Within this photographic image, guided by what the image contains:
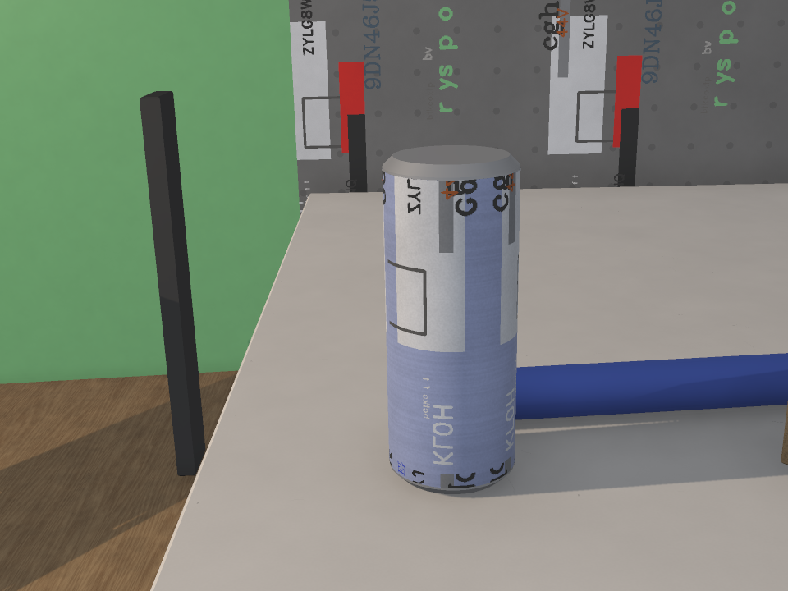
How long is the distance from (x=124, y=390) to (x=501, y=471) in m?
2.629

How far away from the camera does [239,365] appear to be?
9.796 ft

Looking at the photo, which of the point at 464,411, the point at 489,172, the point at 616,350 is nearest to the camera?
the point at 489,172

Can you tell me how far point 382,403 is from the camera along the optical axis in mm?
468

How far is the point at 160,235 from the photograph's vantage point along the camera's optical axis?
84.69 inches

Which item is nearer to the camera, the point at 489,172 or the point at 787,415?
the point at 489,172

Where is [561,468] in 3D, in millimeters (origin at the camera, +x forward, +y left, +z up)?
(401, -71, -73)

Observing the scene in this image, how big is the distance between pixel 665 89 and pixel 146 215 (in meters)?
2.132

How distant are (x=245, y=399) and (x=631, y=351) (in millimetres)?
215

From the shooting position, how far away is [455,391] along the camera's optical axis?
364 millimetres

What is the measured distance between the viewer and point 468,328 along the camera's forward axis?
357 mm

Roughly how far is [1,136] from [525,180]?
7.143ft

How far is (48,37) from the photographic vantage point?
2.637 metres

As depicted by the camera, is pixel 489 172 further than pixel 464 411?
No

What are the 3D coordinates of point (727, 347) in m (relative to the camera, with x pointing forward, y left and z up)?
(0.531, -0.187, -0.029)

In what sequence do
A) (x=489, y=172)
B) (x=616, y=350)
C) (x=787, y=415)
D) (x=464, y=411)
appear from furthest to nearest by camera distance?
(x=616, y=350) → (x=787, y=415) → (x=464, y=411) → (x=489, y=172)

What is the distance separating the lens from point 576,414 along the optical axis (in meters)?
0.440

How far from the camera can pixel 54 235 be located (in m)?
2.806

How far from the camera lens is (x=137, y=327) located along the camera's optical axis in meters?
2.915

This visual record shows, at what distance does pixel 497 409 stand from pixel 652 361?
0.110 m

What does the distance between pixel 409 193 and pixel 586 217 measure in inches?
20.48

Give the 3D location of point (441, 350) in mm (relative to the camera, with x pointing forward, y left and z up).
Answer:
(360, -18, -21)

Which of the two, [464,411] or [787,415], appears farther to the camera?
[787,415]
